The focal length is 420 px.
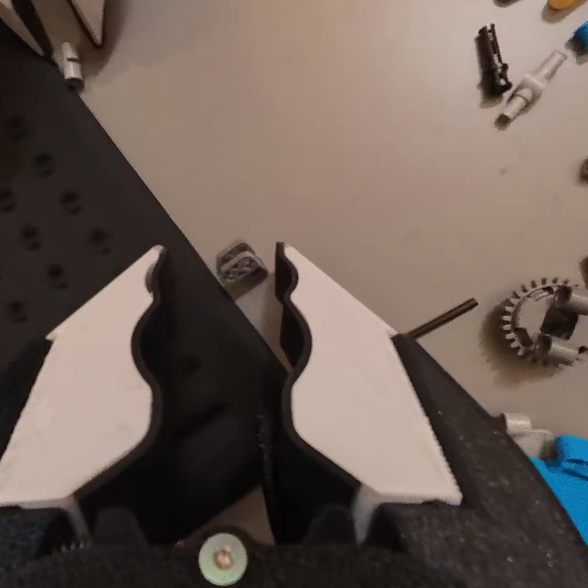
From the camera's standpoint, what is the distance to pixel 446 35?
0.16 metres

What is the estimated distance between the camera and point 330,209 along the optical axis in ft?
0.55

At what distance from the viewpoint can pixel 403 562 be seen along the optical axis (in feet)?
0.18

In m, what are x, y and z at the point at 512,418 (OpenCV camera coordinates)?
(0.071, 0.042, 0.156)

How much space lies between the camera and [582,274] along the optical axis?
161 millimetres

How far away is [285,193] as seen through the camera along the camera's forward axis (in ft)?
0.56

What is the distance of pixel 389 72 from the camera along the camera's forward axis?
0.542ft

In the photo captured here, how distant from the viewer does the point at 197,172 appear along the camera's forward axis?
0.17 m

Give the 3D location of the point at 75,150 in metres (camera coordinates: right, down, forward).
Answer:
(-0.093, -0.060, 0.162)

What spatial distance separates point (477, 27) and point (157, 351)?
0.547ft

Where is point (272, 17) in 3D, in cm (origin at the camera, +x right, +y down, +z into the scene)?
(-1.0, -11.2, 16.9)

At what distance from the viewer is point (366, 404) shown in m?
0.08

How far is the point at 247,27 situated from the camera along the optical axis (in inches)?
6.70
